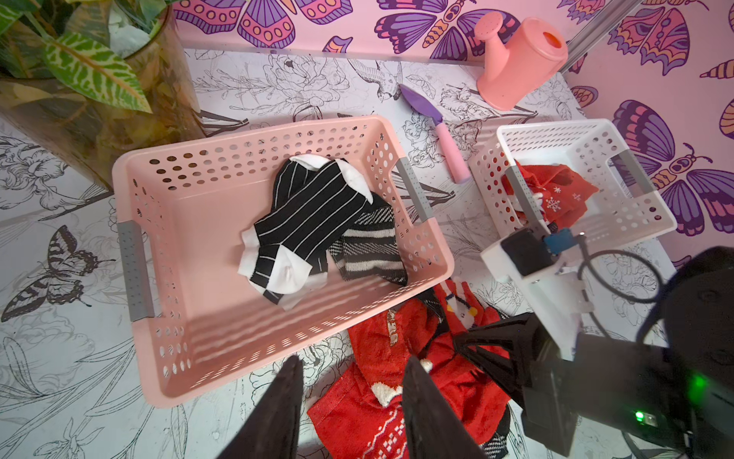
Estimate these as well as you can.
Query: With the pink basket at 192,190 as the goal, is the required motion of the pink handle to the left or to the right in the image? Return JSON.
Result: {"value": "left"}
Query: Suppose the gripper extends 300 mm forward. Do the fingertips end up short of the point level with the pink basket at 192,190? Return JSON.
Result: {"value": false}
